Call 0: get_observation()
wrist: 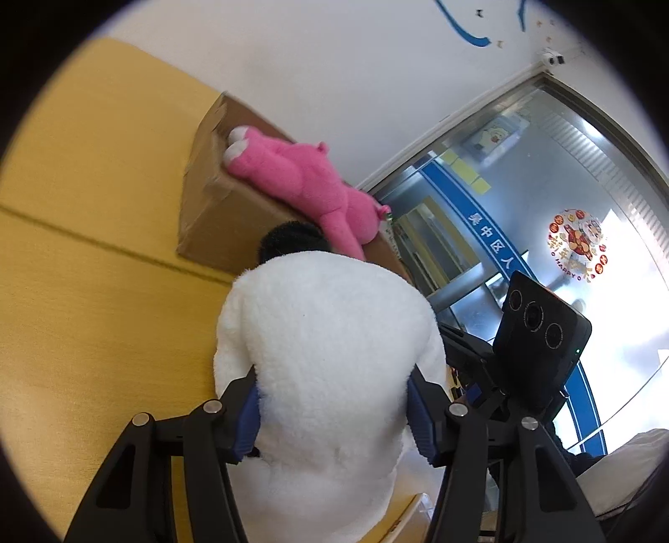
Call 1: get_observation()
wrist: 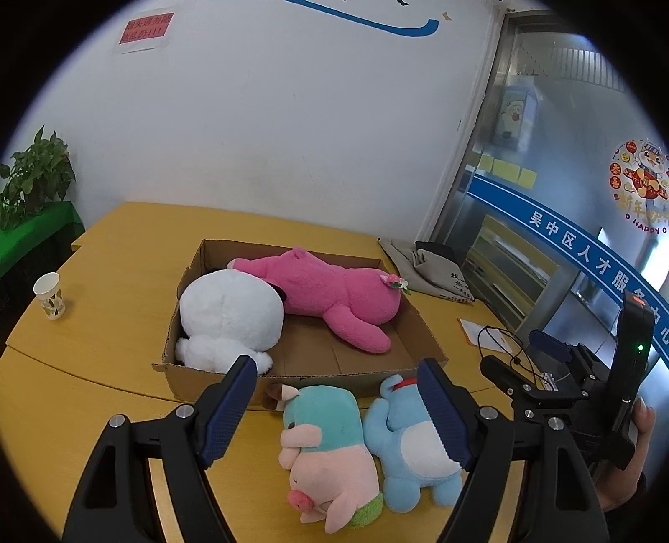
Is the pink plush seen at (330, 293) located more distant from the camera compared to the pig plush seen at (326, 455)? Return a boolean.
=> True
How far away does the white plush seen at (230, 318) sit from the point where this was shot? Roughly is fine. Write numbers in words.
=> Thirty-one centimetres
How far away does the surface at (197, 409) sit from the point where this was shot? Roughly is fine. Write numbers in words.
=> Seven centimetres
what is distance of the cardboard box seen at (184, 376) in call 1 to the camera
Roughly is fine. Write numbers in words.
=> Twenty-six centimetres
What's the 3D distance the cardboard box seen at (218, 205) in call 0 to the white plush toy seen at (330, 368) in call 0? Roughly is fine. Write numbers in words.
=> Fifteen centimetres
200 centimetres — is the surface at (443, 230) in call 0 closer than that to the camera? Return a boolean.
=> True
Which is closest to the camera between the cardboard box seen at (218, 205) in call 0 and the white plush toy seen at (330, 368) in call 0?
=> The white plush toy
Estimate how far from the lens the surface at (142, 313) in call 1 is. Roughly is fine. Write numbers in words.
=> Thirty-nine centimetres
